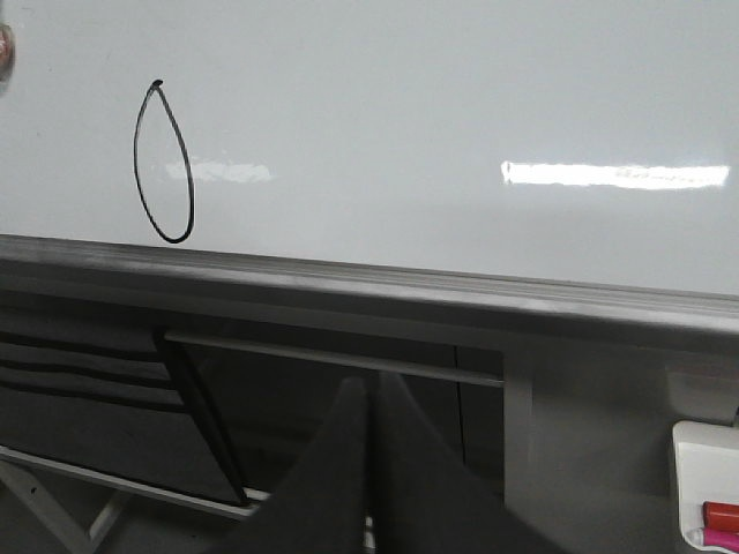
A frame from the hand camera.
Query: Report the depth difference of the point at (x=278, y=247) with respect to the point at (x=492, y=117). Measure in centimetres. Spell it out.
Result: five centimetres
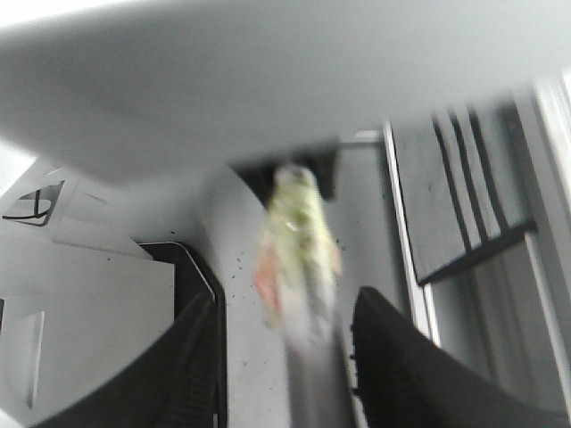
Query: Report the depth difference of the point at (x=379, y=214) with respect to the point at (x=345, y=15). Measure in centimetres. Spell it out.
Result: one hundred eleven centimetres
